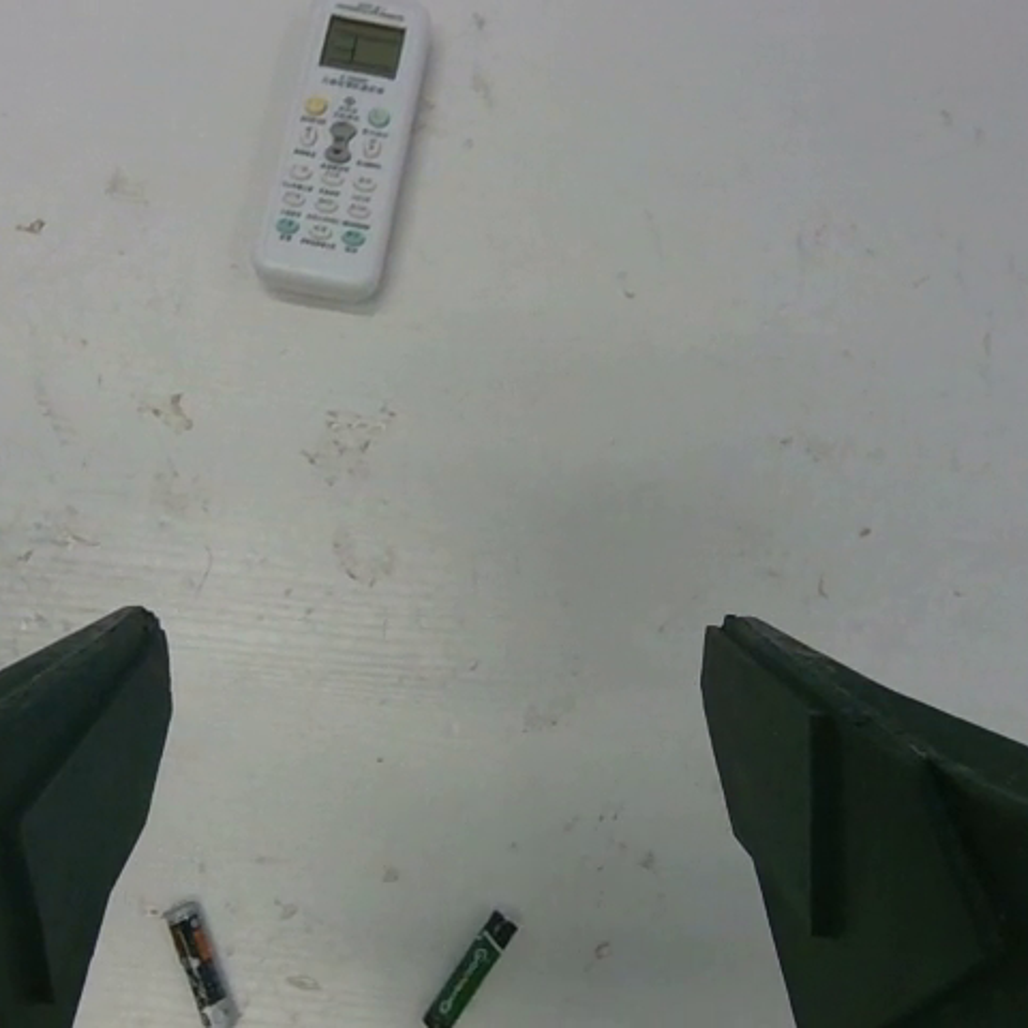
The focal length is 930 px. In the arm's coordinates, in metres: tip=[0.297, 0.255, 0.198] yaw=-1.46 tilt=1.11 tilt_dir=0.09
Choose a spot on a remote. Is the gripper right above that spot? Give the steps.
Remote: pixel (318, 255)
Going straight down, the gripper lands at: (413, 685)
Offset right in the image ~ -0.039 m
Offset up in the image ~ 0.157 m
Image right, in the arm's axes = (cos(yaw), sin(yaw)) = (cos(-1.46), sin(-1.46)) = (0.111, -0.994)
Image up, in the arm's axes = (-sin(yaw), cos(yaw)) = (0.994, 0.111)
Move = offset right * image right + offset up * image up = -0.039 * (0.111, -0.994) + 0.157 * (0.994, 0.111) = (0.152, 0.056) m
New position = tip + move = (0.297, 0.255) + (0.152, 0.056) = (0.449, 0.311) m
Distance to move = sqrt(0.152**2 + 0.056**2) = 0.162 m
Lined up (within 0.02 m)? 0.162 >= 0.02, so no
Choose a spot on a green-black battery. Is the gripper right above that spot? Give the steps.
Green-black battery: pixel (489, 943)
Going straight down, the gripper lands at: (413, 685)
Offset right in the image ~ 0.027 m
Offset up in the image ~ -0.086 m
Image right, in the arm's axes = (cos(yaw), sin(yaw)) = (cos(-1.46), sin(-1.46)) = (0.111, -0.994)
Image up, in the arm's axes = (-sin(yaw), cos(yaw)) = (0.994, 0.111)
Move = offset right * image right + offset up * image up = 0.027 * (0.111, -0.994) + (-0.086) * (0.994, 0.111) = (-0.082, -0.036) m
New position = tip + move = (0.297, 0.255) + (-0.082, -0.036) = (0.215, 0.219) m
Distance to move = sqrt((-0.082)**2 + (-0.036)**2) = 0.090 m
Lined up (within 0.02 m)? 0.090 >= 0.02, so no
